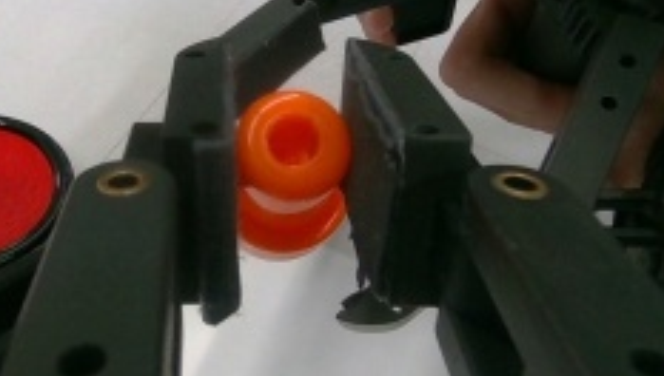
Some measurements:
* **lens-to-pixel <505, 178> distance:** 8.5 centimeters.
* **camera range to pixel <363, 132>:** 10.4 centimeters.
* **range pixel <218, 32> to pixel <78, 246>:** 24.5 centimeters.
* **camera-to-pixel <115, 92> distance:** 25.5 centimeters.
* **lens-to-pixel <218, 32> distance:** 29.5 centimeters.
* **nearer to lens (pixel <249, 160> / pixel <78, 246>):** Pixel <78, 246>.
